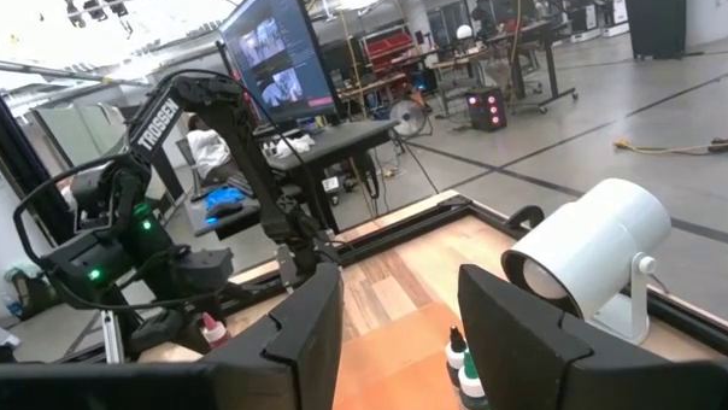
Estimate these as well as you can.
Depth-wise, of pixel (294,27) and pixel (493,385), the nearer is pixel (493,385).
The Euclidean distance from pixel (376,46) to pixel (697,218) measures 12.5 feet.
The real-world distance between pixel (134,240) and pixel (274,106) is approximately 3.6 feet.
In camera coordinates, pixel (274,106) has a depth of 4.9 feet.
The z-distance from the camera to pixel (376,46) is 15.9 feet.
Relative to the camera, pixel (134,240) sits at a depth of 1.5 feet.
